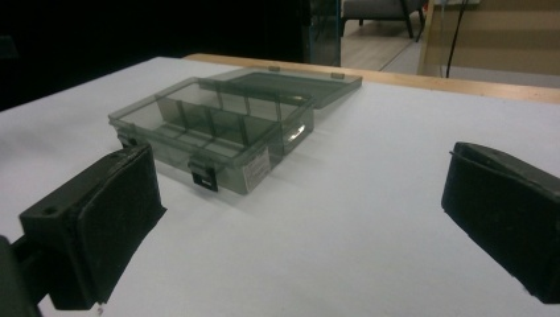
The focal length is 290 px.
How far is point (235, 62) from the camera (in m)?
0.633
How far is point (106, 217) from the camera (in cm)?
6.2
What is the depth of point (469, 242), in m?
0.186
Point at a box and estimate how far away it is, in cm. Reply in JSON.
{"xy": [206, 132], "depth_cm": 34.1}
